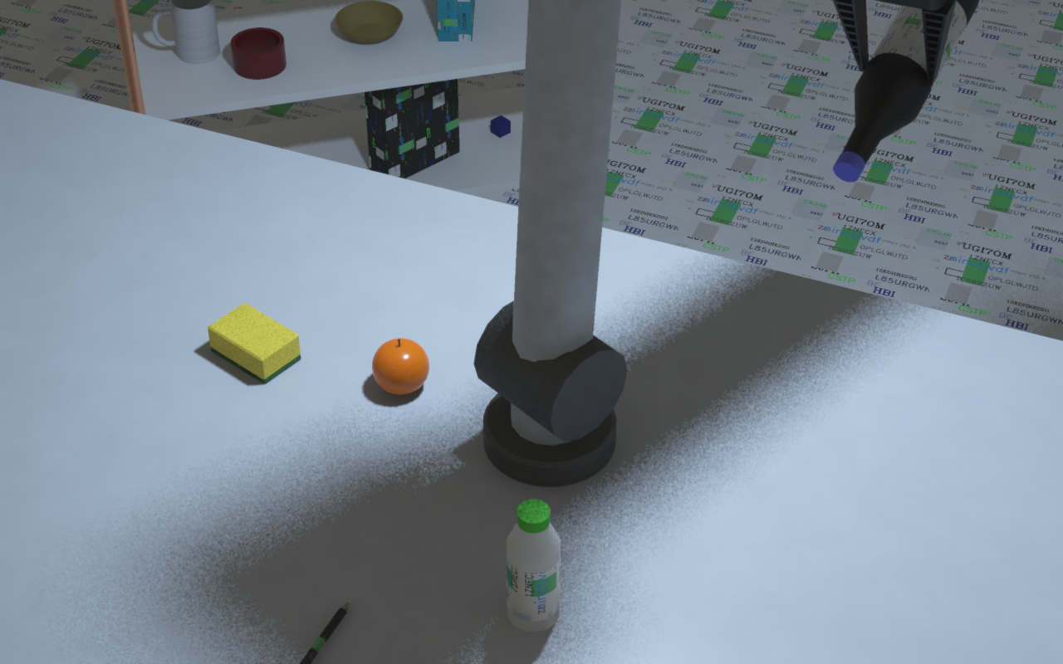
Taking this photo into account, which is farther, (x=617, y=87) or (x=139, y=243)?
(x=617, y=87)

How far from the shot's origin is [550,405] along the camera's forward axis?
68.31 inches

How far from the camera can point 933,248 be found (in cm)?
313.9

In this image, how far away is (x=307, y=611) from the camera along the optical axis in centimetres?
169.2

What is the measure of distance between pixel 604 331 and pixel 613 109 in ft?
5.04

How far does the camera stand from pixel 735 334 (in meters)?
2.00

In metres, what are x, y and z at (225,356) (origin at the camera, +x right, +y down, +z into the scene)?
(-0.335, 0.027, 1.962)

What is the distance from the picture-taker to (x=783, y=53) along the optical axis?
11.913 ft

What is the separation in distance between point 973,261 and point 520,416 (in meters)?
1.53

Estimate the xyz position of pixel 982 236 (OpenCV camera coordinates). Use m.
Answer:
(0.797, -0.170, 3.167)

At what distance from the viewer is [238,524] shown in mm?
1778

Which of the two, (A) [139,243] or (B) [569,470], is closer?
(B) [569,470]

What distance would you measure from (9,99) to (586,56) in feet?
3.64

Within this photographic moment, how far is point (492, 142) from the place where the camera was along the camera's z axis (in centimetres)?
335.7

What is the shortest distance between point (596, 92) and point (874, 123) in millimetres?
492

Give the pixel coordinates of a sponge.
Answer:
(254,343)

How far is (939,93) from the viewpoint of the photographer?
3519 mm

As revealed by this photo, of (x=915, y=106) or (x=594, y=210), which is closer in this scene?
(x=594, y=210)
